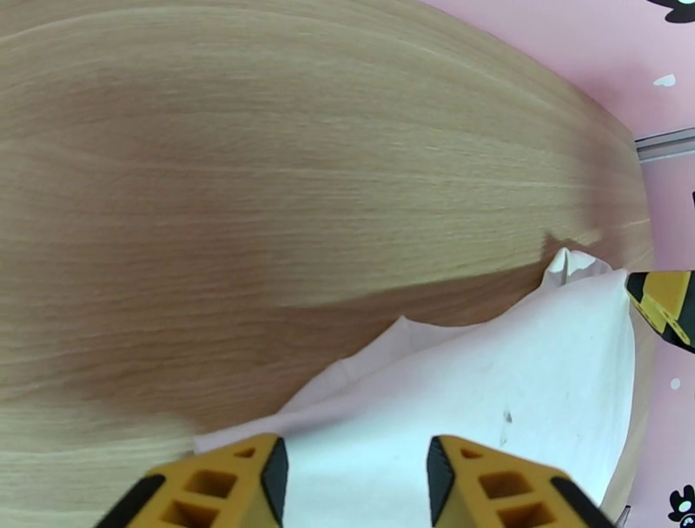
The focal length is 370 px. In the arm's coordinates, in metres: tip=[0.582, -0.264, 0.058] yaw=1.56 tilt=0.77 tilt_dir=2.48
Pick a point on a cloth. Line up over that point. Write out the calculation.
Cloth: pixel (532, 384)
Going straight down, the gripper lands at: (332, 433)
Offset right in the picture ≈ 0.108 m
Offset up in the picture ≈ 0.001 m
Picture right, in the arm's axes = (cos(yaw), sin(yaw)) = (cos(1.56), sin(1.56)) = (0.011, 1.000)
Picture up, in the arm's axes = (-sin(yaw), cos(yaw)) = (-1.000, 0.011)
Move = offset right × picture right + offset up × picture up = 0.108 × (0.011, 1.000) + 0.001 × (-1.000, 0.011) = (0.000, 0.108) m
Goal = tip + move = (0.582, -0.264) + (0.000, 0.108) = (0.582, -0.156) m
Length of the move = √(0.000² + 0.108²) = 0.108 m
Lined up to begin with (within 0.02 m)? 0.108 ≥ 0.02, so no
